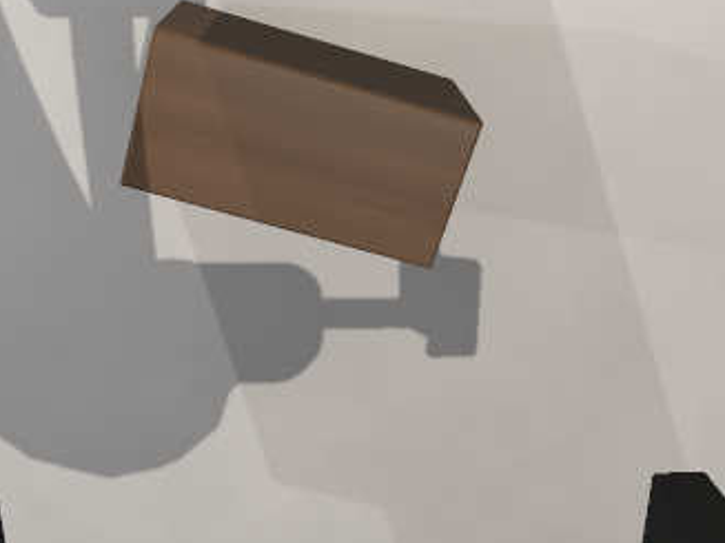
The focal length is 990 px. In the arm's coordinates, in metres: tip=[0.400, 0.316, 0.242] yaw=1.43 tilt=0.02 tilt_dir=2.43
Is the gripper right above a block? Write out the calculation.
Block: at (300, 134)
Going straight down, the gripper lands at: (315, 214)
Offset right in the image: about -0.003 m
Offset up in the image: about 0.038 m
Image right, in the arm's axes = (cos(yaw), sin(yaw)) = (cos(1.43), sin(1.43)) = (0.140, 0.990)
Image up, in the arm's axes = (-sin(yaw), cos(yaw)) = (-0.990, 0.140)
Move = offset right * image right + offset up * image up = -0.003 * (0.140, 0.990) + 0.038 * (-0.990, 0.140) = (-0.038, 0.002) m
Target = tip + move = (0.400, 0.316) + (-0.038, 0.002) = (0.362, 0.318) m
Length of the move = sqrt((-0.038)^2 + 0.002^2) = 0.038 m
Lined up (within 0.02 m)? 0.038 >= 0.02, so no
